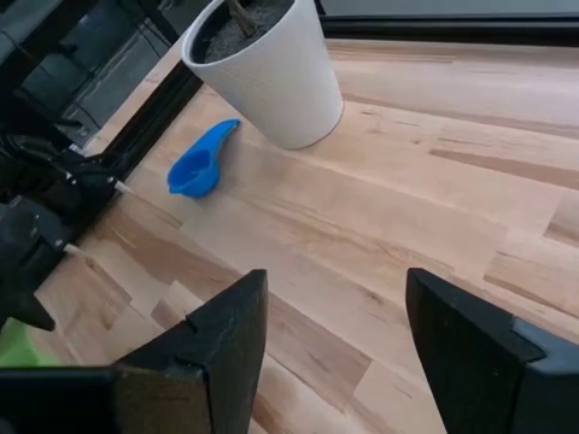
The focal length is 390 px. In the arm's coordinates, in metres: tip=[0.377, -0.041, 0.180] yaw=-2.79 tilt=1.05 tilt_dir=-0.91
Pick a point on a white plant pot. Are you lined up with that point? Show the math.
White plant pot: at (274, 80)
Spot straight below the gripper: (464, 401)
Offset right in the picture ≈ -0.085 m
Offset up in the picture ≈ 0.250 m
Picture right, in the arm's axes = (cos(yaw), sin(yaw)) = (cos(-2.79), sin(-2.79)) = (-0.939, -0.344)
Picture up, in the arm's axes = (-sin(yaw), cos(yaw)) = (0.344, -0.939)
Move = offset right × picture right + offset up × picture up = -0.085 × (-0.939, -0.344) + 0.250 × (0.344, -0.939) = (0.166, -0.206) m
Target = tip + move = (0.377, -0.041) + (0.166, -0.206) = (0.543, -0.247) m
Length of the move = √(0.166² + (-0.206)²) = 0.265 m
Lined up (within 0.02 m)? 0.265 ≥ 0.02, so no
